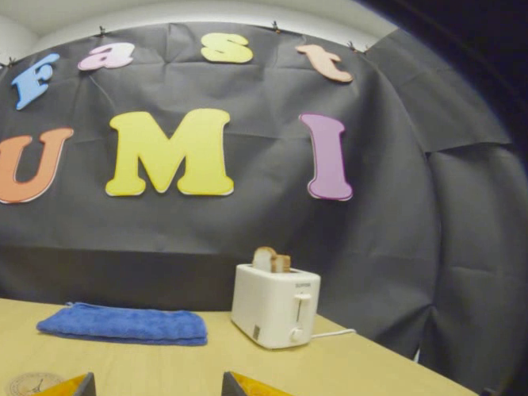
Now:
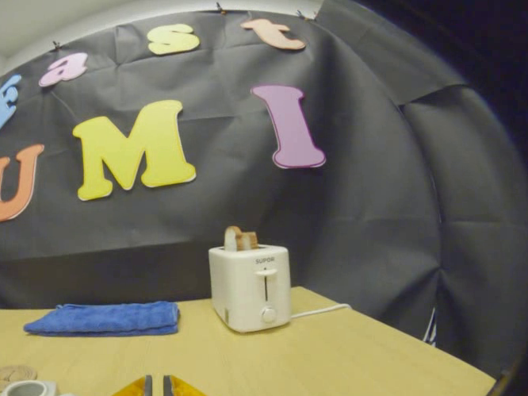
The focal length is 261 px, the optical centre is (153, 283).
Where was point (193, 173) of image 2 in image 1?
[230, 187]
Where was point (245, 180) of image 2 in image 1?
[278, 202]
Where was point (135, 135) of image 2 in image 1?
[178, 138]
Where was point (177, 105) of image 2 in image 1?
[224, 116]
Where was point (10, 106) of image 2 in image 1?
[42, 84]
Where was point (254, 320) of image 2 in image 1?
[283, 338]
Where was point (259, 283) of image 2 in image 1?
[294, 305]
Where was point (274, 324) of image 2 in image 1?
[298, 343]
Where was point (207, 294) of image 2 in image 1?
[226, 307]
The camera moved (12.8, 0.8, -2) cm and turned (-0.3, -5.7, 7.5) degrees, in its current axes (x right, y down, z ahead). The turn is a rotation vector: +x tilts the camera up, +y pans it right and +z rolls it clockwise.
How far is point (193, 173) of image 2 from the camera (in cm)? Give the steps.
Match in image 1: (230, 187)
Lens distortion: too large to triangulate
Depth by eye: about 67.3 cm
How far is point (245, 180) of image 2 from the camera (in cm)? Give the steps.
Match in image 1: (278, 202)
Lens distortion: too large to triangulate
Depth by eye: about 63.3 cm
